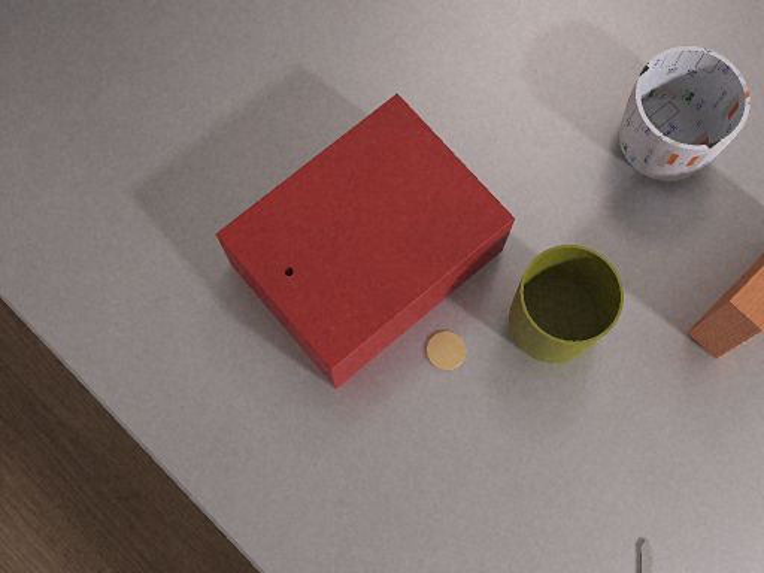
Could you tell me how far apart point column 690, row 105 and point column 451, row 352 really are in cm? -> 19.7
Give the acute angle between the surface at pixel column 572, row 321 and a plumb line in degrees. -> 90
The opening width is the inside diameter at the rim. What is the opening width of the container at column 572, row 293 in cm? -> 4.7
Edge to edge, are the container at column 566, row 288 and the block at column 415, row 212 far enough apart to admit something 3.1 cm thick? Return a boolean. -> false
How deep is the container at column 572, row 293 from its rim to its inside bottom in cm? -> 4.9
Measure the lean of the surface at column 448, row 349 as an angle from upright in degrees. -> 90
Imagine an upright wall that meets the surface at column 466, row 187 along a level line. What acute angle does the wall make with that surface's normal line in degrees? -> 0
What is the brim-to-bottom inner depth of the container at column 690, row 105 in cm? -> 4.9
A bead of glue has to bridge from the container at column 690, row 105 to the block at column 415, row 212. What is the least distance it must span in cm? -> 8.5
